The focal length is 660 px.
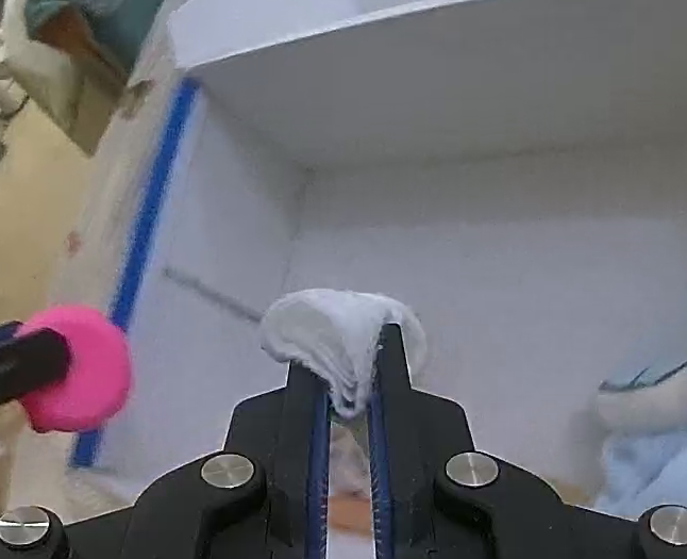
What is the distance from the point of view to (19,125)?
8.313 ft

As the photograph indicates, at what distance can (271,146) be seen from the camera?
1.355ft

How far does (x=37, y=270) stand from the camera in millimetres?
1719

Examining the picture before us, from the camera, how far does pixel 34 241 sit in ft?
6.030

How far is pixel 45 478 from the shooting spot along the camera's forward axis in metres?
0.471

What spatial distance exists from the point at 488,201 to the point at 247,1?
7.95 inches

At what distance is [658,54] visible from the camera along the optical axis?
251mm

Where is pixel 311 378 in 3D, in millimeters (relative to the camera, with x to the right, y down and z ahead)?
(-5, 17, 109)

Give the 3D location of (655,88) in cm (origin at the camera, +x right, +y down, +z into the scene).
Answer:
(14.8, -8.5, 27.4)

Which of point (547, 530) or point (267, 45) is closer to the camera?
point (547, 530)

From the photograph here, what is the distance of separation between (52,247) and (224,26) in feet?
5.152

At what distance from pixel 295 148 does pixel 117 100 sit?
0.341 m

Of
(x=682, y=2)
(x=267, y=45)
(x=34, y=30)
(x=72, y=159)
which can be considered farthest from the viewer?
(x=72, y=159)

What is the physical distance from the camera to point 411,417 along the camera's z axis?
98mm

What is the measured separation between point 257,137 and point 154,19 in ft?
1.116

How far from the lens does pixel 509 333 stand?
32.7 cm

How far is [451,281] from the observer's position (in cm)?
35.7

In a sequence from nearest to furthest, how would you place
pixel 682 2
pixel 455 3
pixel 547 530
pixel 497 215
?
1. pixel 547 530
2. pixel 682 2
3. pixel 455 3
4. pixel 497 215

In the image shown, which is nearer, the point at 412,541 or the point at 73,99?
the point at 412,541

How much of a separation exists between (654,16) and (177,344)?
0.283 metres

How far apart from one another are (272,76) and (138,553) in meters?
0.303

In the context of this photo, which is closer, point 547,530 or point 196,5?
point 547,530

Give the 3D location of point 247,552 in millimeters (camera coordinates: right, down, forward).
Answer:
(-12, 34, 76)
